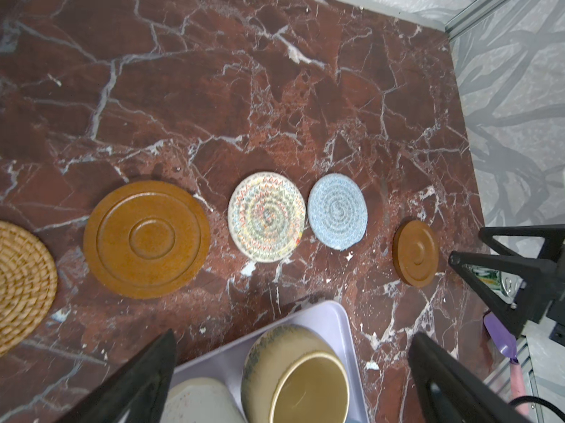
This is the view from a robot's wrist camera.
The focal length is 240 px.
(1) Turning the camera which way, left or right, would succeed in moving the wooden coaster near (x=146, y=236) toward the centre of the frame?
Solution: left
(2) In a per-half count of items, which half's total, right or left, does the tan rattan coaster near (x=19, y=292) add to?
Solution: left
